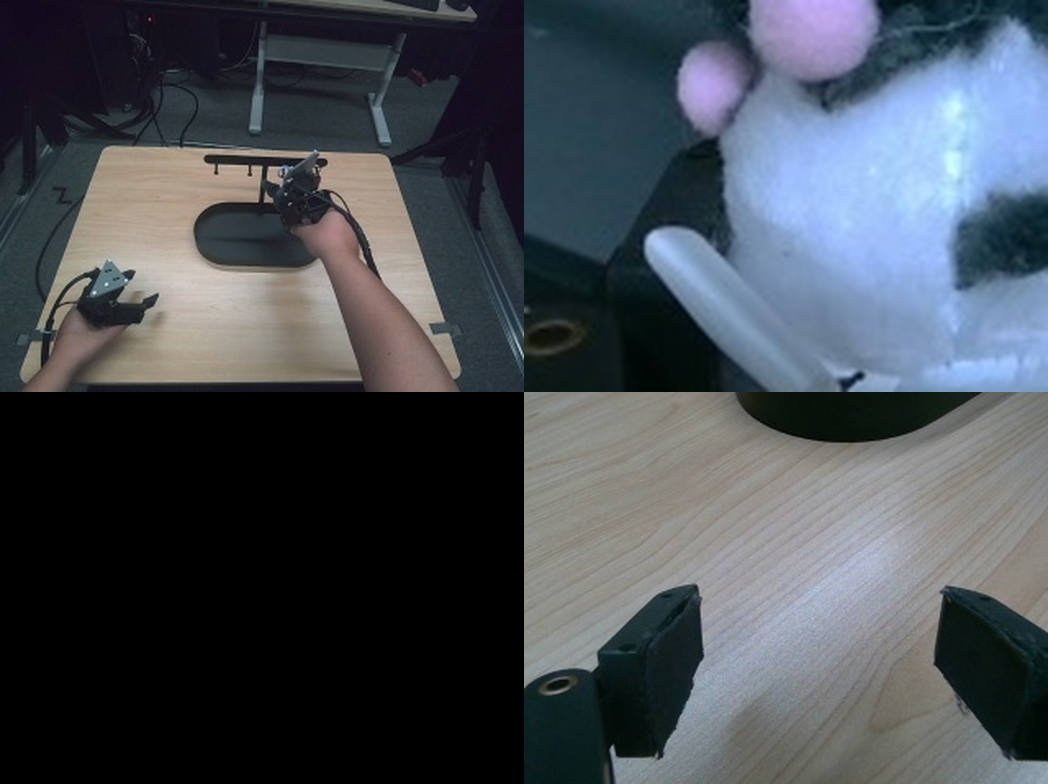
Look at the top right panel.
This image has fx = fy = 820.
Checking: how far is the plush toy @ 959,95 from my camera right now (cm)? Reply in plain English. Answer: The plush toy @ 959,95 is at a depth of 6.4 centimetres.
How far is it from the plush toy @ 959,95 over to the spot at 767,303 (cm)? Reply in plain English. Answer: Between the plush toy @ 959,95 and the spot at 767,303, the distance is 2.5 centimetres.
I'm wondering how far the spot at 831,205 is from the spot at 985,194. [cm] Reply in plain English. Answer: From the spot at 985,194 to the spot at 831,205 it is 1.3 centimetres.
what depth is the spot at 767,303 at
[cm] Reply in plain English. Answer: From the viewpoint of this photo, the spot at 767,303 is 7.4 centimetres away.
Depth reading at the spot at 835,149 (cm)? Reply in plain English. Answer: Judging by eye, the spot at 835,149 is 6.8 centimetres from the camera.
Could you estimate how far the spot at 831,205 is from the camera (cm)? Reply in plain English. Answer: In this image, the depth of the spot at 831,205 is roughly 6.9 centimetres.
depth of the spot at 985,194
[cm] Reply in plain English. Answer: The photo places the spot at 985,194 at a depth of 6.4 centimetres.
